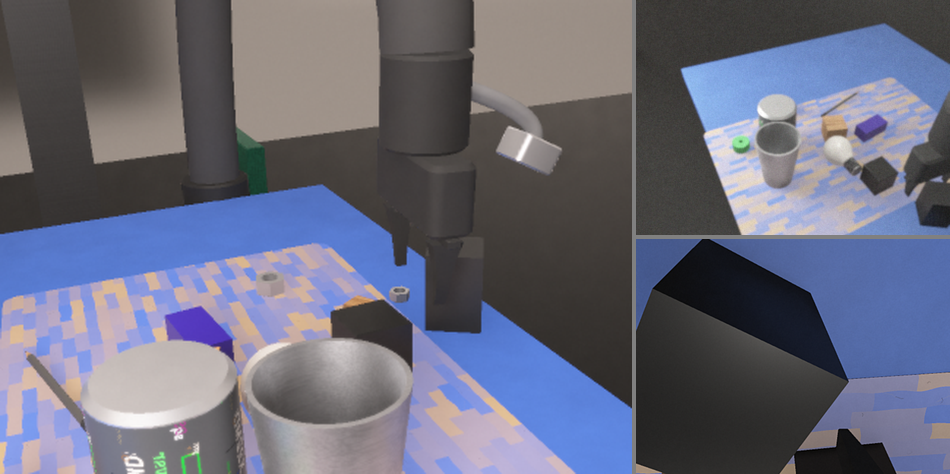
**Question:** whether pixel (877, 244) is farther from the viewer than the block near (721, 375)
**Answer:** Yes.

**Question:** i need the depth for pixel (736, 242)
Answer in cm.
**Answer:** 12.3

**Question:** how far apart pixel (877, 244) and the block near (721, 375)
Answer in cm.
**Answer:** 8.6

**Question:** Is pixel (872, 258) further away from the camera than pixel (852, 395)?
**Answer:** No.

**Question:** Which of these is closer to the viewer: pixel (848, 363) or pixel (757, 243)?
**Answer:** pixel (757, 243)

**Question:** What's the range from the camera to pixel (846, 356) (cm)?
**Answer:** 14.9

